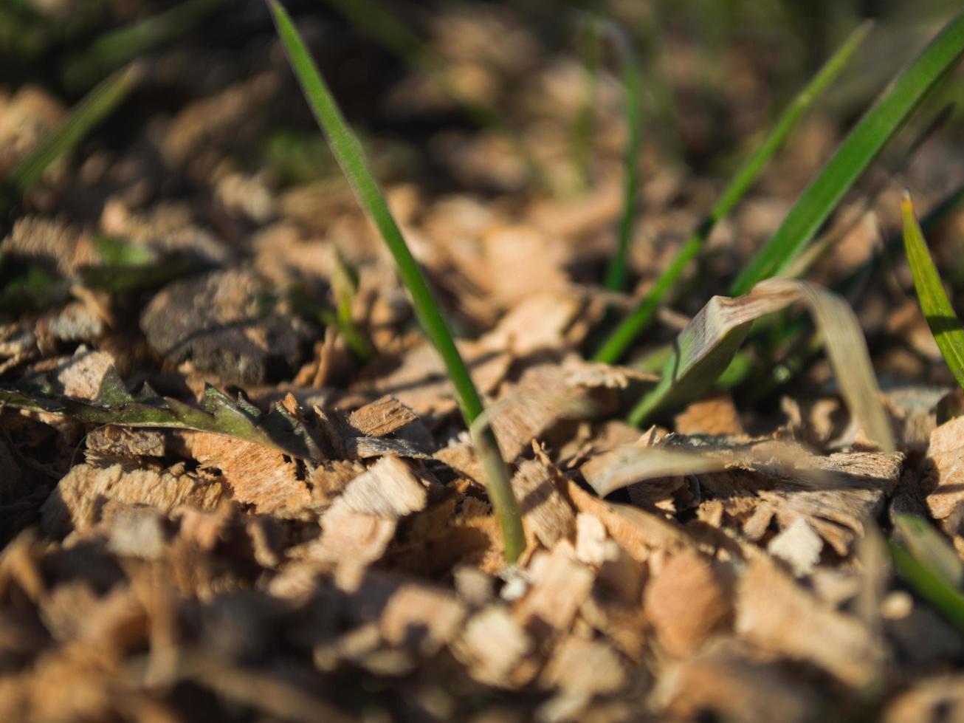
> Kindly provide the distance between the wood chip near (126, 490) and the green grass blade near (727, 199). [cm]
7 cm.
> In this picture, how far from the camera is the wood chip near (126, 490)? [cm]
11 cm.
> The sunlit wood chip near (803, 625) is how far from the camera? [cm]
9 cm.
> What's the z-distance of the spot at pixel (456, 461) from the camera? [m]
0.11 m.
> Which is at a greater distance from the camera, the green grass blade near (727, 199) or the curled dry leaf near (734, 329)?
The green grass blade.
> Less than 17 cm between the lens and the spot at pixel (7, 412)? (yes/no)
Yes.
